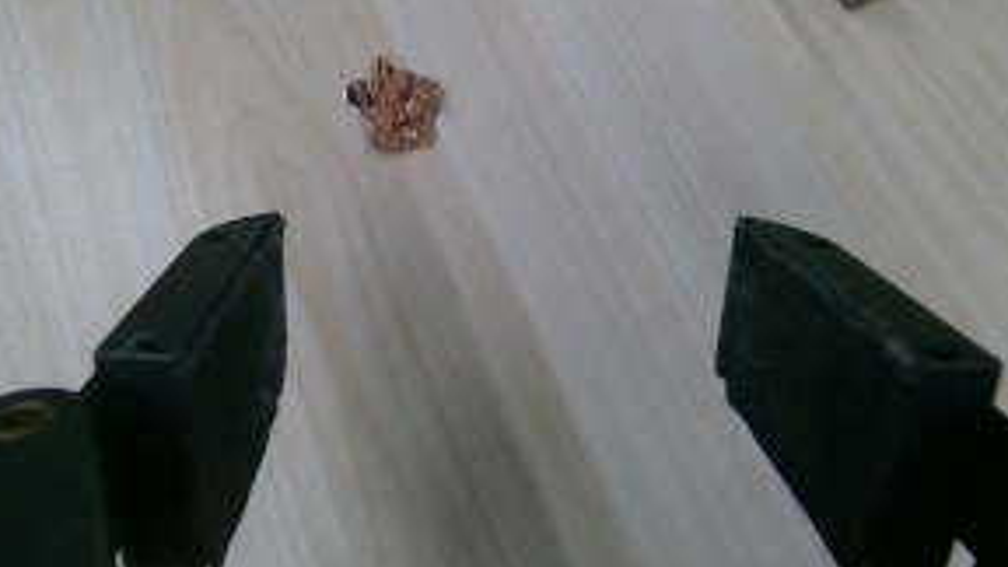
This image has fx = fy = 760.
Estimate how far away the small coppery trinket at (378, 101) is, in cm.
16.8
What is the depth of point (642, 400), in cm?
14.8
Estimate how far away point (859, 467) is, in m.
0.071
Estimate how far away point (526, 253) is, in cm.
15.6
